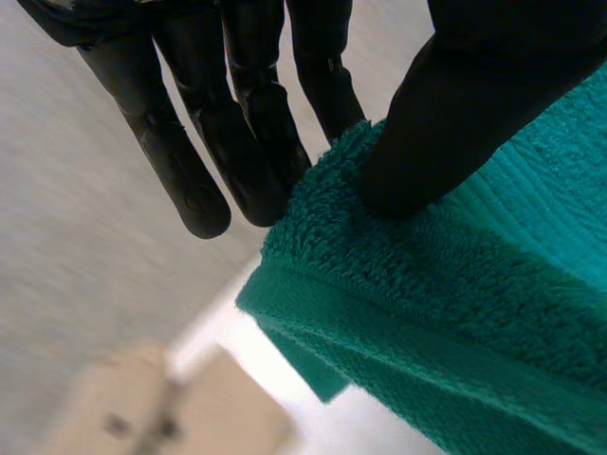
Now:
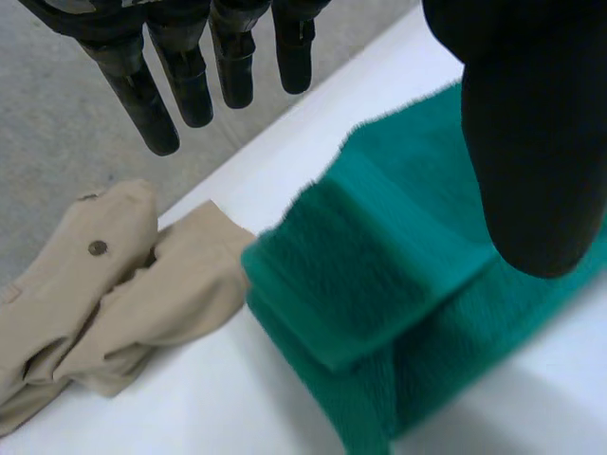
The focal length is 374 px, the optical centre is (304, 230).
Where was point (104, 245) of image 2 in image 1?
[124, 422]
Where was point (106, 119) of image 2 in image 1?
[119, 265]
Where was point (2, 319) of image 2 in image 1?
out of view
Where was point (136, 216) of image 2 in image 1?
[153, 384]
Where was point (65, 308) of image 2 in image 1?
out of view
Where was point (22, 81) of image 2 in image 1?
[44, 243]
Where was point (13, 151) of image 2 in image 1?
[33, 308]
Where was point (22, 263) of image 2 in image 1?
[35, 420]
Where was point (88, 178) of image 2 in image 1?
[102, 323]
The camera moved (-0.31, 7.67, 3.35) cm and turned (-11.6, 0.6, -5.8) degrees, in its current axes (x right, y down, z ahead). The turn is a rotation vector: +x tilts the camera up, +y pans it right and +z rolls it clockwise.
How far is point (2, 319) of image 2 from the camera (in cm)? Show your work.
Match in image 1: out of view, so can't triangulate
Depth ≈ 32.4 cm
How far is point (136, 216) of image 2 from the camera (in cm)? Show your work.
Match in image 1: (153, 384)
Lens distortion: small
Without the rotation = (153, 384) rotated by (11.6, -0.6, 5.8) degrees = (147, 287)
Shift in y = 287 - 216 = 71 px
Pixels from centre = 287 - 230 = 57 px
Depth = (focal length * move down - pixels from centre * move ahead) / shift = (374 * 7.67 - 57 * 3.35) / 71 = (2868.58 - 190.95) / 71 = 2677.63 / 71 = 37.7 cm
